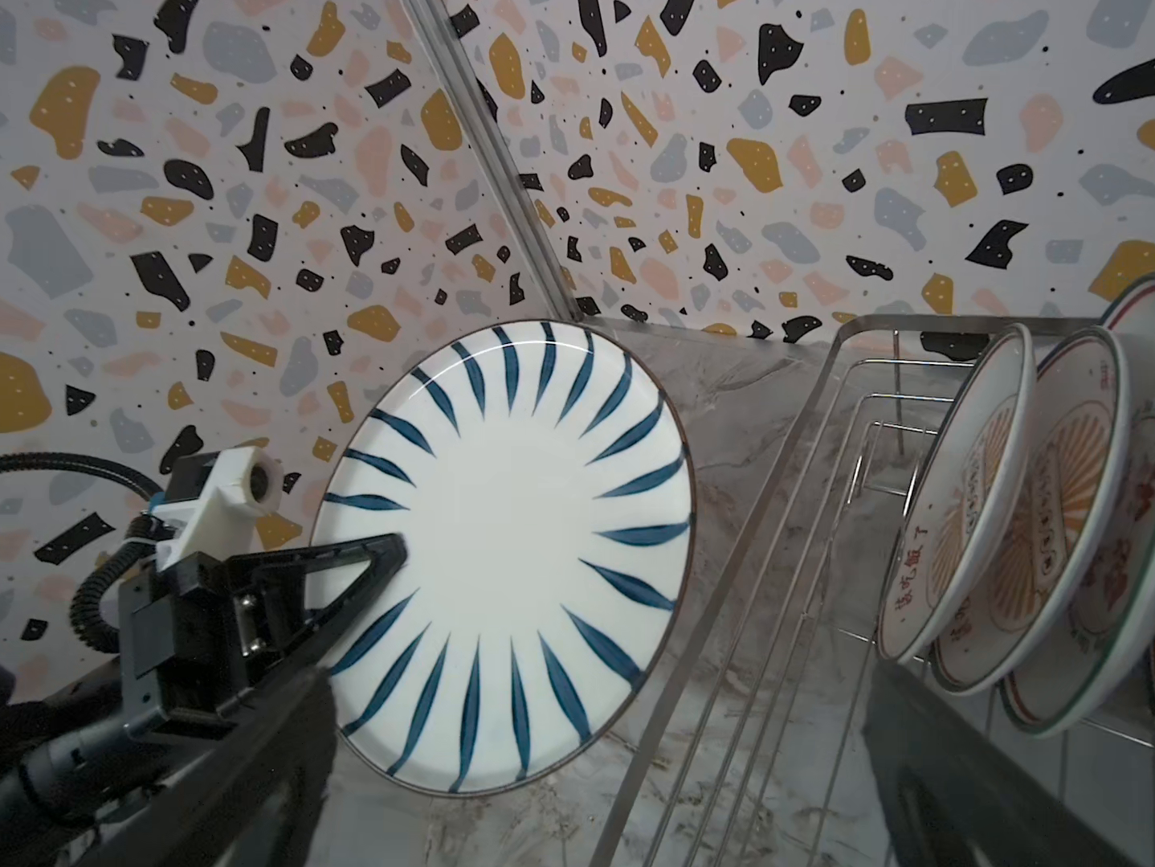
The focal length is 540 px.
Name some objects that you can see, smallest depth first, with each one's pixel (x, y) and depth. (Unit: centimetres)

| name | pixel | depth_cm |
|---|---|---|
| white patterned plate | [1077, 434] | 21.7 |
| white patterned plate | [962, 501] | 29.9 |

